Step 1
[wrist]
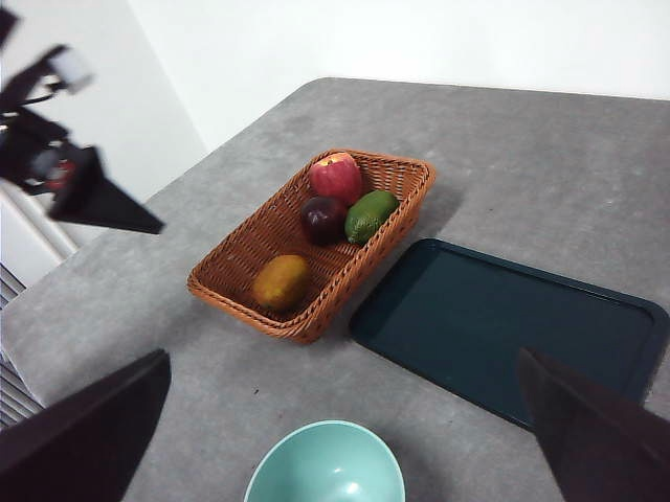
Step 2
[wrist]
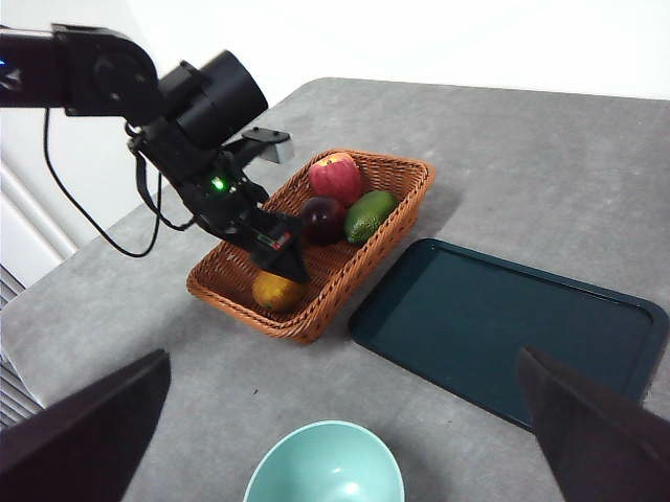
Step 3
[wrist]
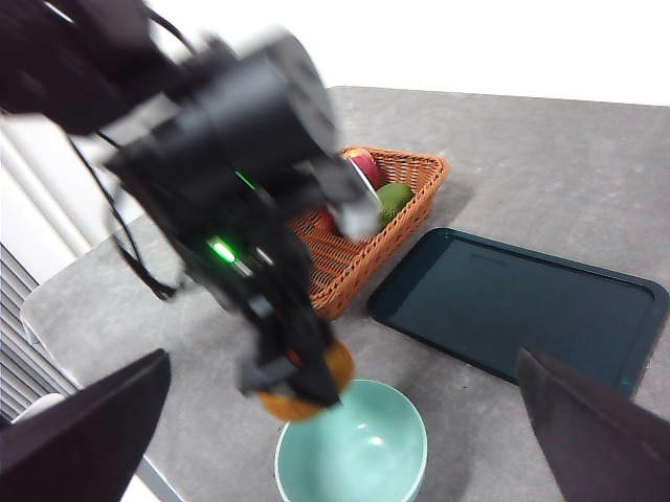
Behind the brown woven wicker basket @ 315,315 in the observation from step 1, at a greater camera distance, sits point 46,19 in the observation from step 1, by 0.740 metres.
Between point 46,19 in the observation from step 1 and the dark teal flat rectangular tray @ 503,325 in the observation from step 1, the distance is 1.353 metres.
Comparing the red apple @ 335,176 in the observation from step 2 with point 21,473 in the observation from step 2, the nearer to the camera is point 21,473 in the observation from step 2.
